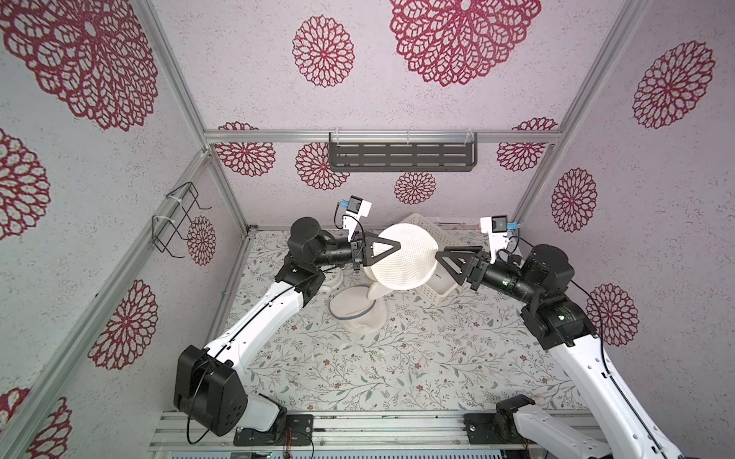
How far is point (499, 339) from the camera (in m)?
0.918
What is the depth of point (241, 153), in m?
1.011
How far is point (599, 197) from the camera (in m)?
0.839
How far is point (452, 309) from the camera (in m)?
0.991
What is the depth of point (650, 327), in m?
0.687
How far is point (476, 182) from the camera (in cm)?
112.8
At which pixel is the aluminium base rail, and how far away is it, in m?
(421, 432), 0.764 m
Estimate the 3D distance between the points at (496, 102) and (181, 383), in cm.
106.5
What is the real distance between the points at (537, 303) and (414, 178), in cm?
76.1
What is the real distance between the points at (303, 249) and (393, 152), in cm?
58.5
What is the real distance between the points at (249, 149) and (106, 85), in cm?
41.6
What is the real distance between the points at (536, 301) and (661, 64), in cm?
66.3
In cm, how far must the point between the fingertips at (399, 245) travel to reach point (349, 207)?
13.5
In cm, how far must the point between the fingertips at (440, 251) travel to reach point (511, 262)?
14.1
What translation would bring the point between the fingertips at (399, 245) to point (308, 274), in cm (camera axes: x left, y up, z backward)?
18.8, -5.9, 4.1
